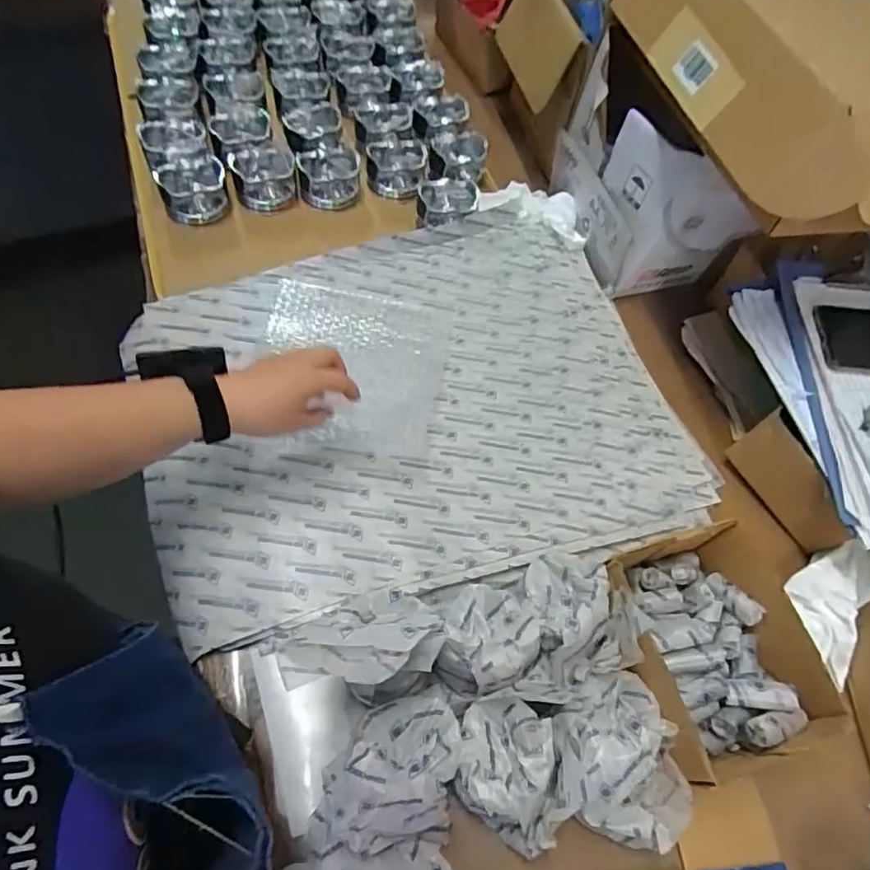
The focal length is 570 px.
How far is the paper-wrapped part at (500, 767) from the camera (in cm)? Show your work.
Opposite edges: (517, 697), (523, 857)
Real size ≈ 12.9 cm
Size in pixels = √((523 - 517)² + (857 - 697)²) = 160 px
Distance = focal length · real size / size in pixels = 570 · 12.9 / 160 = 46.0 cm
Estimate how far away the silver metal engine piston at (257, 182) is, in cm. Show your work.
Opposite edges: (264, 141), (264, 213)
Real size ≈ 9.6 cm
Size in pixels = 213 - 141 = 72 px
Distance = focal length · real size / size in pixels = 570 · 9.6 / 72 = 76.0 cm
